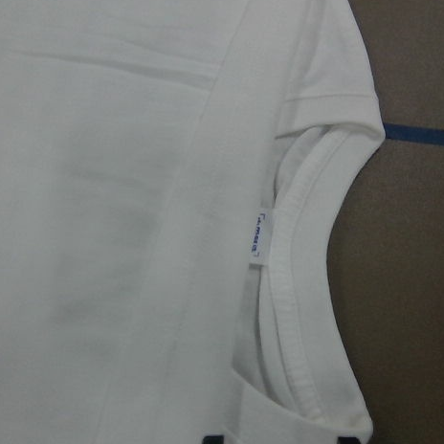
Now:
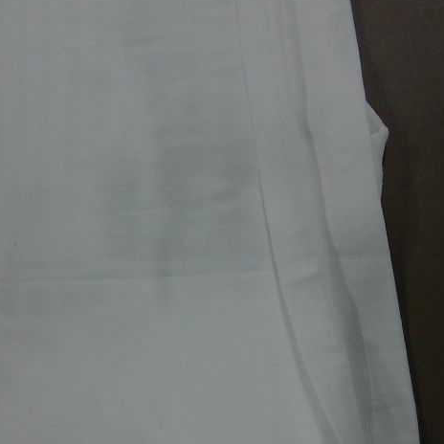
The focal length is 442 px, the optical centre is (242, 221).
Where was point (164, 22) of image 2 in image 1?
[140, 212]
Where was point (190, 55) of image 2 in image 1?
[162, 273]
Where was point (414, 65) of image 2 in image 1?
[441, 407]
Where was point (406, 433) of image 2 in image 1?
out of view
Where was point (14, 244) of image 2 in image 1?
out of view
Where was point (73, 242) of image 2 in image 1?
out of view
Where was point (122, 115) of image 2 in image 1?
[37, 320]
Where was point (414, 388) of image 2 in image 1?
out of view
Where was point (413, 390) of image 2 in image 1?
out of view
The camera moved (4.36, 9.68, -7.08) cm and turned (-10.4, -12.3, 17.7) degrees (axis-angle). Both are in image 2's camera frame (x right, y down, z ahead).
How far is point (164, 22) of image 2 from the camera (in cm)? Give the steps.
Same point in image 1: (140, 212)
Lens distortion: small
With the camera's turn undone = (140, 212) rotated by (10.4, 12.3, -17.7) degrees = (224, 150)
Shift in y = 150 - 22 = 128 px
Pixels from centre = 150 - 221 = -71 px
Depth = (focal length × move down - pixels from centre × move ahead) / shift = (442 × 9.68 - (-71) × (-7.08)) / 128 = (4278.56 - 502.68) / 128 = 3775.88 / 128 = 29.5 cm
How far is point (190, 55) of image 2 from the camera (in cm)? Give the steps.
Same point in image 1: (162, 273)
Lens distortion: small
With the camera's turn undone = (162, 273) rotated by (10.4, 12.3, -17.7) degrees = (264, 200)
Shift in y = 200 - 55 = 145 px
Pixels from centre = 200 - 221 = -21 px
Depth = (focal length × move down - pixels from centre × move ahead) / shift = (442 × 9.68 - (-21) × (-7.08)) / 145 = (4278.56 - 148.68) / 145 = 4129.88 / 145 = 28.5 cm
